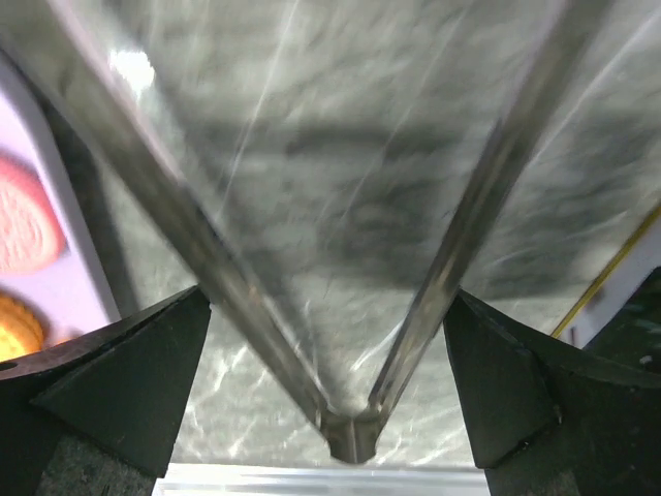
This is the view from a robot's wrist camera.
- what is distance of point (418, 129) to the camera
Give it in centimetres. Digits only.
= 10.9
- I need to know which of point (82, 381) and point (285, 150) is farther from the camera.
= point (285, 150)
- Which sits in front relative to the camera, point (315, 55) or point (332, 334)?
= point (315, 55)
